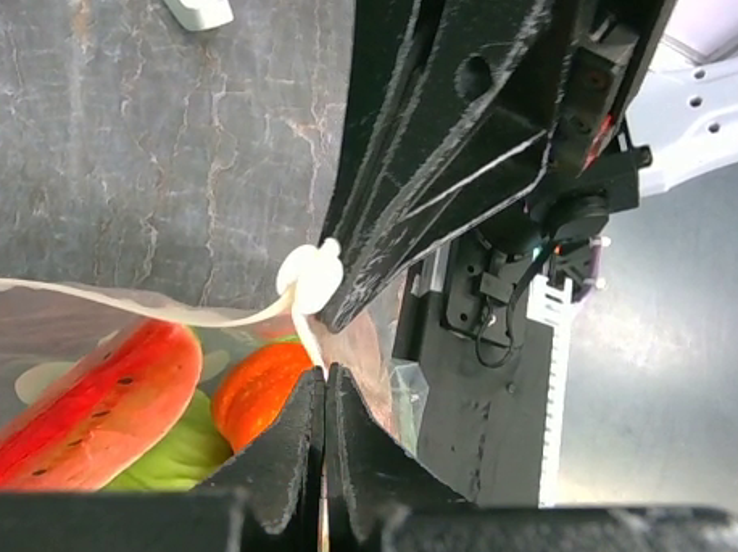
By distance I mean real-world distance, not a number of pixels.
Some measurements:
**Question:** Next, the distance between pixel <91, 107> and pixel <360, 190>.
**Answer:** 32.4 cm

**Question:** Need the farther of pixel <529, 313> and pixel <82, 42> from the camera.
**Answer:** Pixel <529, 313>

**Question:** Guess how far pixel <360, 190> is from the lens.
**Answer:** 16.0 cm

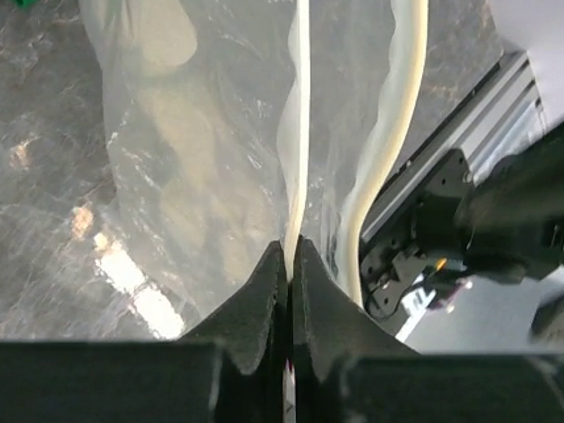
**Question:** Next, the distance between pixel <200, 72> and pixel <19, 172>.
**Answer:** 12.3 cm

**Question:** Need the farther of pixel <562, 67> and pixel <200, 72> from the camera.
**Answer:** Pixel <562, 67>

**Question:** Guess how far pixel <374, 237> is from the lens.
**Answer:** 48.8 cm

